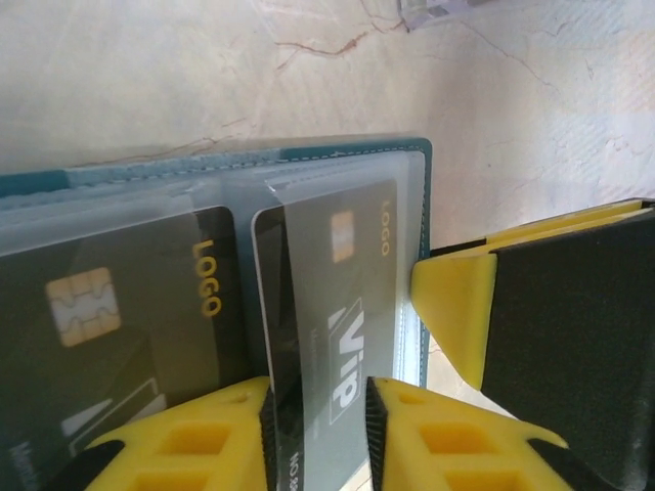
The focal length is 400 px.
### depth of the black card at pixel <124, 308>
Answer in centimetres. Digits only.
6.9

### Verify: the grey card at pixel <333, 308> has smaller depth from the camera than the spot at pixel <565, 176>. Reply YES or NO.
YES

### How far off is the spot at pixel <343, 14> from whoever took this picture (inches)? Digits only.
3.9

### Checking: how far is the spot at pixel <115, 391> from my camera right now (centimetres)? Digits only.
7.0

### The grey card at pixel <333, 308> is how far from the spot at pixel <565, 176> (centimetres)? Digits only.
18.8

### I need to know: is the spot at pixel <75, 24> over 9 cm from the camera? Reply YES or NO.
NO

